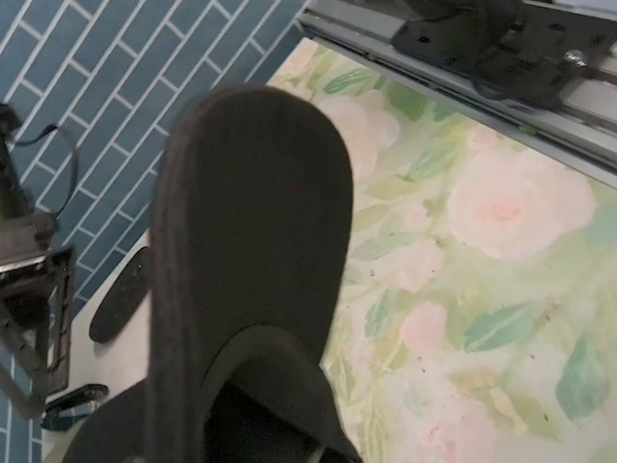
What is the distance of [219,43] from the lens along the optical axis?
66.9 cm

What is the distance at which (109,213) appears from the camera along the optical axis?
0.72 m

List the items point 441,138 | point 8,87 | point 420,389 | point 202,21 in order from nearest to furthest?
point 420,389 → point 441,138 → point 8,87 → point 202,21

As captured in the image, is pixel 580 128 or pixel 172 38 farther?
pixel 172 38

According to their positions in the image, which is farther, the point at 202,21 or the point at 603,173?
the point at 202,21

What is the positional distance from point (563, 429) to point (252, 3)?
22.79 inches

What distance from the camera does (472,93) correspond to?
49.1 centimetres

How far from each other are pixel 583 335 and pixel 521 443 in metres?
0.08

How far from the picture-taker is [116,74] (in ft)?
2.02

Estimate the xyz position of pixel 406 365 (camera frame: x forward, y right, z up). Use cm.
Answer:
(40.7, 6.8, -9.8)

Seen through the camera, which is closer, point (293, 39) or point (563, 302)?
point (563, 302)

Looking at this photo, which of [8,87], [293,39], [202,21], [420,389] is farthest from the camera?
[293,39]

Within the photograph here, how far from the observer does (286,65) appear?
2.417ft

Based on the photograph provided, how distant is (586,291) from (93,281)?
687 mm

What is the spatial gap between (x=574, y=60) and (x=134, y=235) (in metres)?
0.62

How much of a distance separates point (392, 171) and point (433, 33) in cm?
12.6

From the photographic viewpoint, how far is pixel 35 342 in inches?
10.66

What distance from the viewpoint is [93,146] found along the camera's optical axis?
652 millimetres

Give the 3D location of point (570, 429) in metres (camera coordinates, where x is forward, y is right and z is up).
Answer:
(0.341, 0.145, -0.109)

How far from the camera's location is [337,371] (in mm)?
435

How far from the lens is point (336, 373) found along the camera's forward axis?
0.44 m

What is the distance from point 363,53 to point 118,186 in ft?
1.36

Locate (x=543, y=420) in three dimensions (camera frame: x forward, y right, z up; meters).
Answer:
(0.348, 0.135, -0.108)
